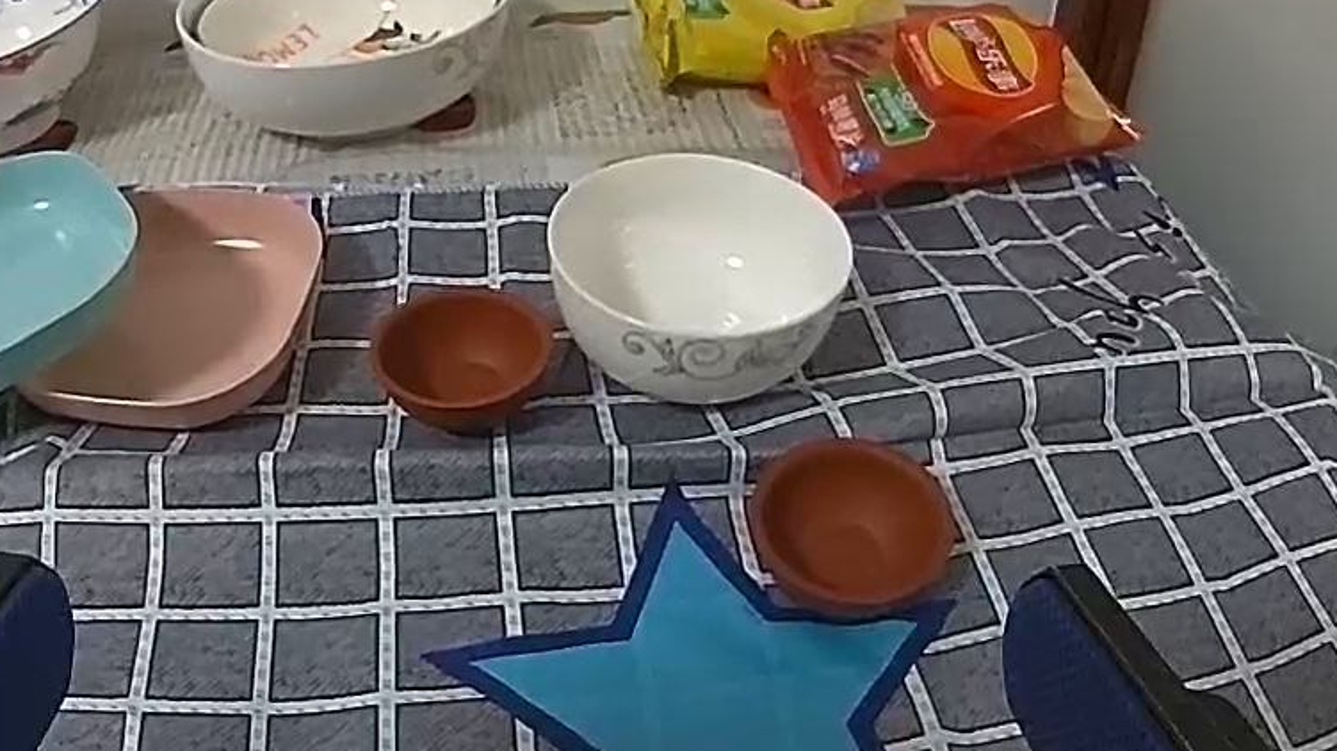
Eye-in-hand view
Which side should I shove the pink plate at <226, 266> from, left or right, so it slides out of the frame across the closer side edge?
right
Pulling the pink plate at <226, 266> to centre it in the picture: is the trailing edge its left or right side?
left
